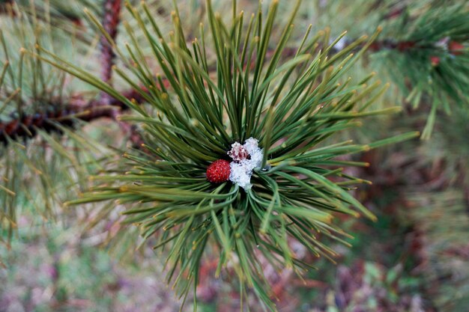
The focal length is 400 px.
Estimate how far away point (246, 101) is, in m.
0.125
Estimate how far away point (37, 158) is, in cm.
17.7
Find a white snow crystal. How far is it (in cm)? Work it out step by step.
Pixel: (246, 163)
Endpoints: (238, 185), (253, 138)
Span in the image = √((253 - 238)² + (185 - 138)²) = 49 px
Real span ≈ 1.6 cm
Distance from the camera = focal length · real span / span in the image = 400 · 1.6 / 49 = 13.1 cm
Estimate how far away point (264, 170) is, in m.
0.132
